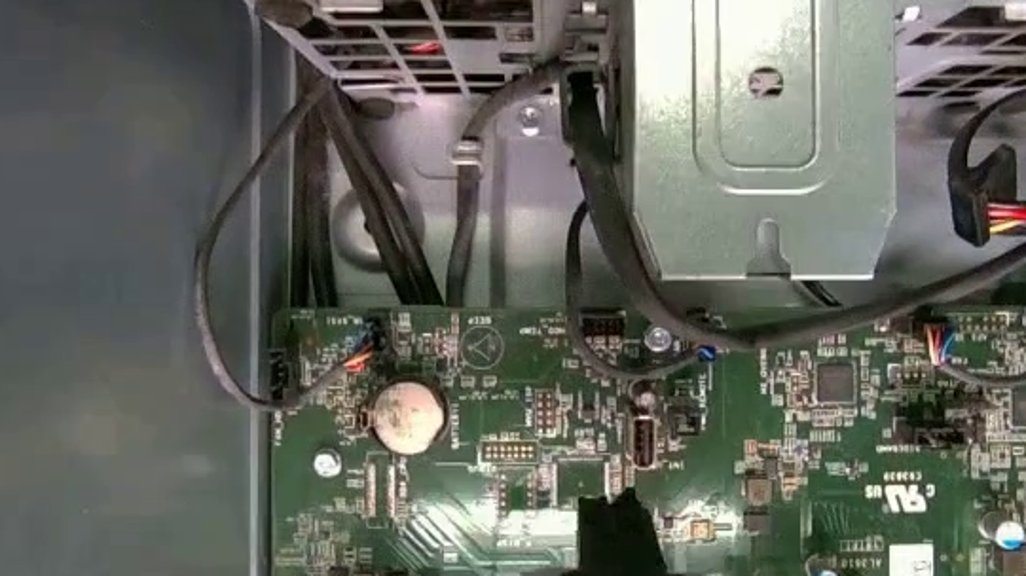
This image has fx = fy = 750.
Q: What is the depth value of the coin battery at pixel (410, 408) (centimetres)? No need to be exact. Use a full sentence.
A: The camera sees the coin battery at pixel (410, 408) at a depth of 21 centimetres.
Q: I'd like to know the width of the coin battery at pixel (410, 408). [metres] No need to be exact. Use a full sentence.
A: Width-wise, the coin battery at pixel (410, 408) comes in at 0.02 metres.
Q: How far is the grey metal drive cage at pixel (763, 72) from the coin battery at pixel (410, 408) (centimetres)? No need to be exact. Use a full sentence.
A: The coin battery at pixel (410, 408) lies at a distance from the grey metal drive cage at pixel (763, 72) of about 13 centimetres.
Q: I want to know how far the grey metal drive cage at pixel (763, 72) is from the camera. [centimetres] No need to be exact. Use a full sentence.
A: In this image, the depth of the grey metal drive cage at pixel (763, 72) is roughly 14 centimetres.
